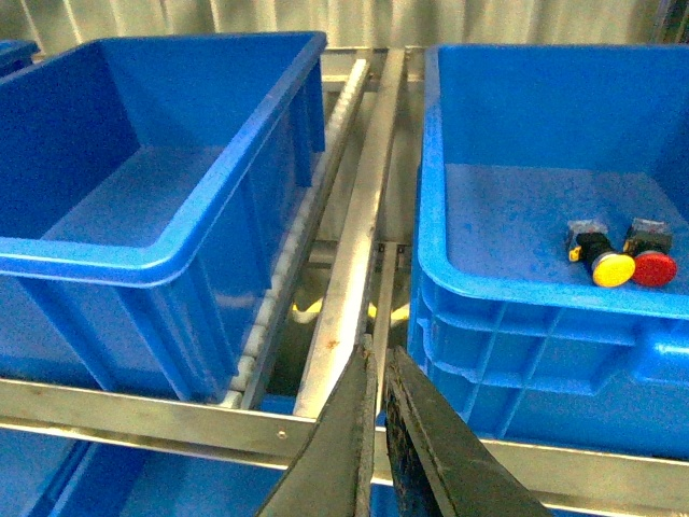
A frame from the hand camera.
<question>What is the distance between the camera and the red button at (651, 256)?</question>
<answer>41.4 cm</answer>
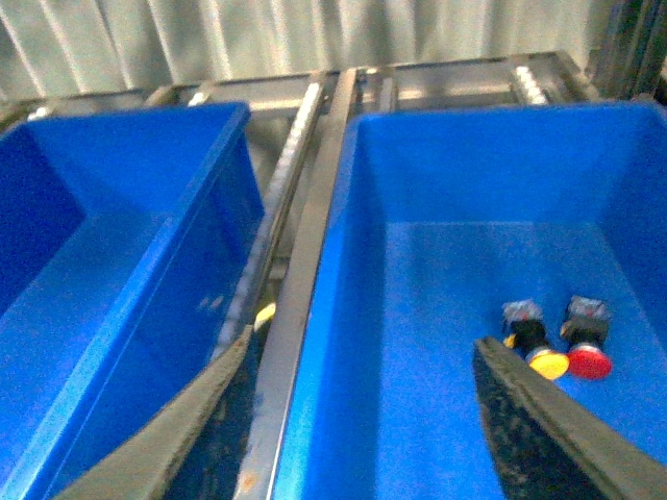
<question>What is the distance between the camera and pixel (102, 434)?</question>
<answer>28.6 cm</answer>
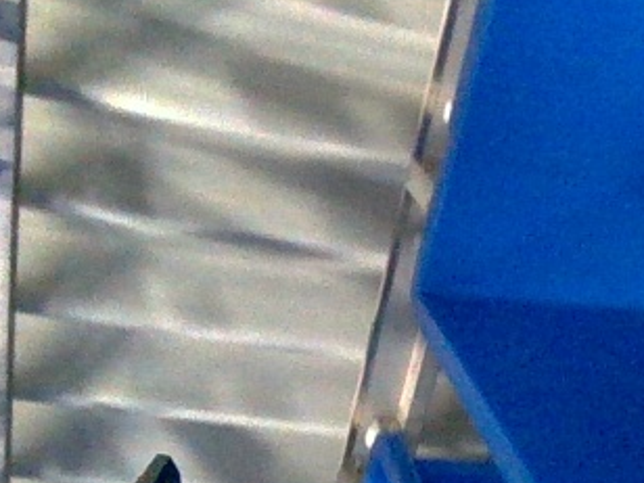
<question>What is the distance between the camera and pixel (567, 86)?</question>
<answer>50.1 cm</answer>
